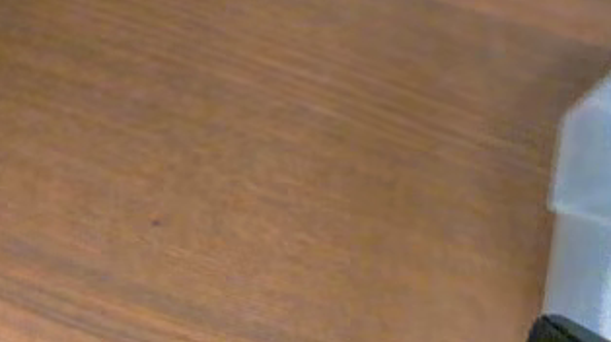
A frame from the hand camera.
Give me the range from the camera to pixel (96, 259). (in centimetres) Approximately 35.8 centimetres.
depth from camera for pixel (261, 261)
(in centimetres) Approximately 37.2 centimetres.
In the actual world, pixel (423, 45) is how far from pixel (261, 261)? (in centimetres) Approximately 17.4 centimetres.
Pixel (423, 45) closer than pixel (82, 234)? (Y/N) N.
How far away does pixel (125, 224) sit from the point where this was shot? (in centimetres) Approximately 36.4 centimetres.
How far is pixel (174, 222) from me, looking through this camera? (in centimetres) Approximately 36.9 centimetres.
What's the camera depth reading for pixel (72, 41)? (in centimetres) Approximately 38.4 centimetres.
